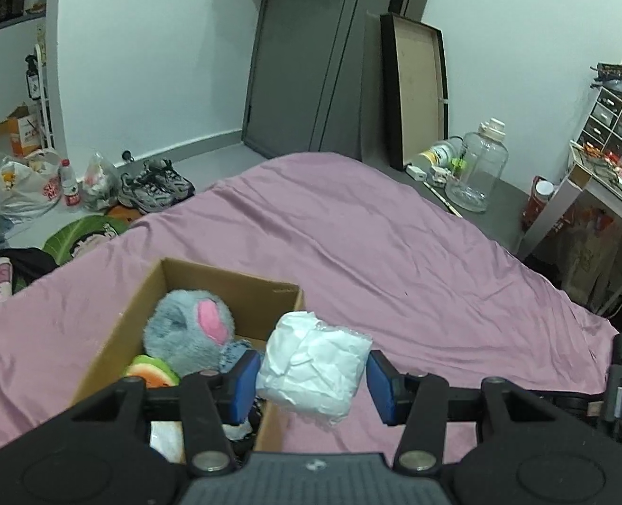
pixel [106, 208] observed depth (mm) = 1147
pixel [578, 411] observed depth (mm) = 196
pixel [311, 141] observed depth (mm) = 1464
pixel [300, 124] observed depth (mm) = 1459
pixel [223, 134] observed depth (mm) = 1618
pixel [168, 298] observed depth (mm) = 315
